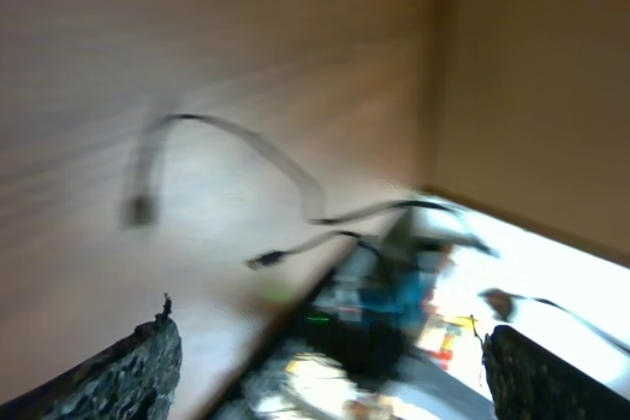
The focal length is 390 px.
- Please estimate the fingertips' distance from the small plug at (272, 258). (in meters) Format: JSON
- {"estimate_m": 0.368}
